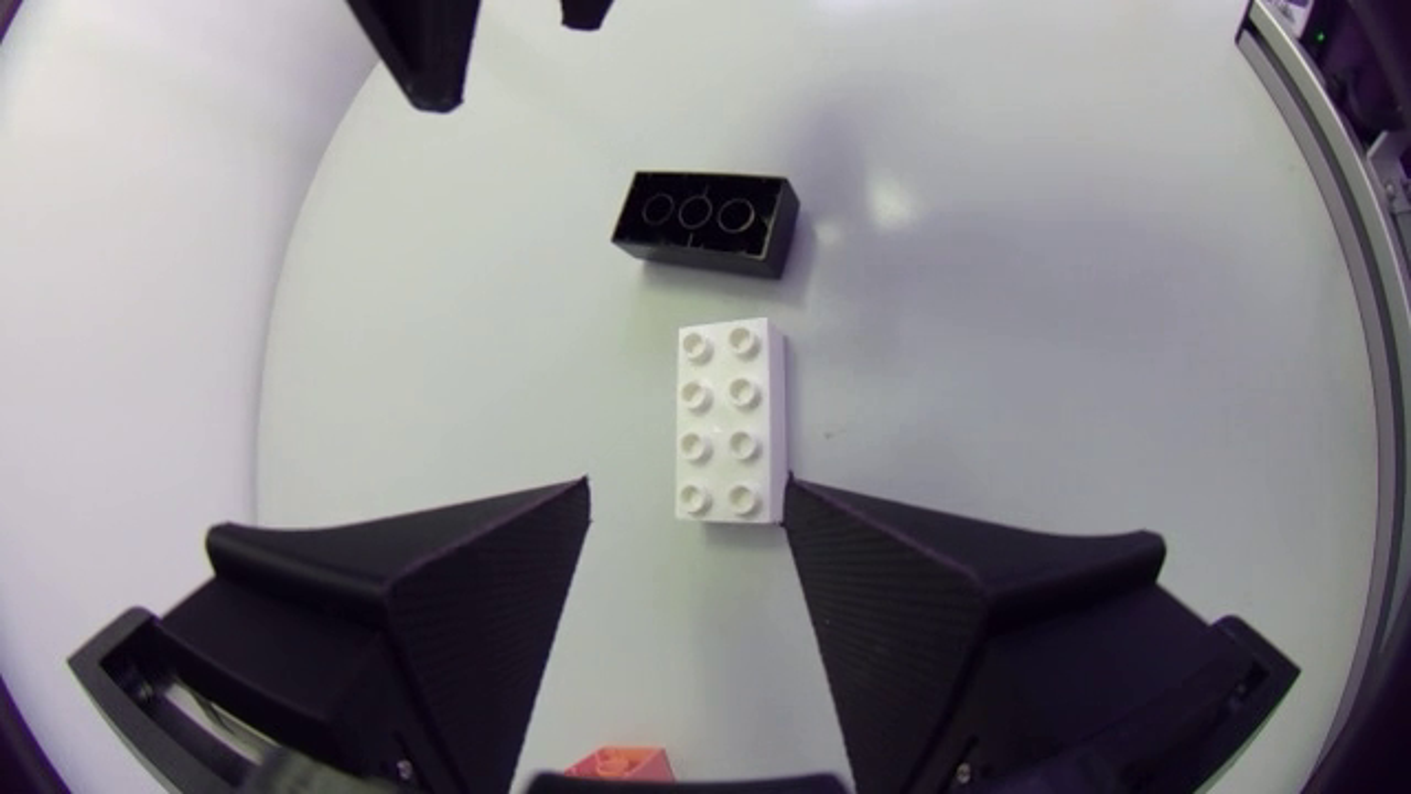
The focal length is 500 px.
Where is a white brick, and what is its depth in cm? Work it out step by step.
Position in the image: (728, 420)
Endpoints: (731, 320), (731, 523)
Apparent size = 523 - 320 = 203 px
Real size ≈ 6.7 cm
Distance = focal length * real size / apparent size = 500 * 6.7 / 203 = 16.5 cm
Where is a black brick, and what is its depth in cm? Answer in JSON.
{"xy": [706, 221], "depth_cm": 17.1}
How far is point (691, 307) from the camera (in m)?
0.191
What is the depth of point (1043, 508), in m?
0.120
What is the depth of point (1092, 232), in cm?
12.6
